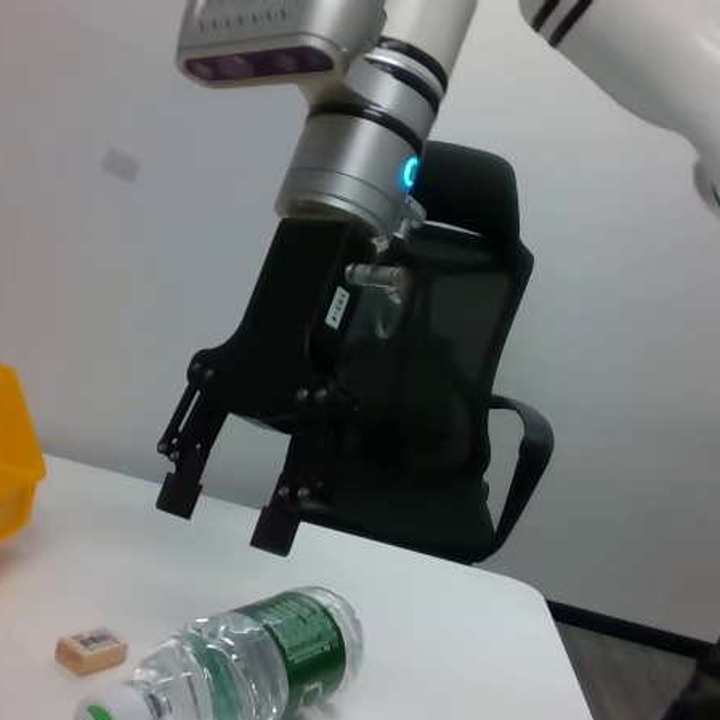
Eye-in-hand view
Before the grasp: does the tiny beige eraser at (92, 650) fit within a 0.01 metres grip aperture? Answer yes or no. no
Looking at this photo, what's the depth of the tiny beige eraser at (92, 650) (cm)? roughly 50.3 centimetres
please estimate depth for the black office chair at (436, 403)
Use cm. roughly 221.8 centimetres
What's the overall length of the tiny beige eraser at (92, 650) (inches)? roughly 1.4 inches
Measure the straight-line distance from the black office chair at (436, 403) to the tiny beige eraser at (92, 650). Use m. roughly 1.791 metres
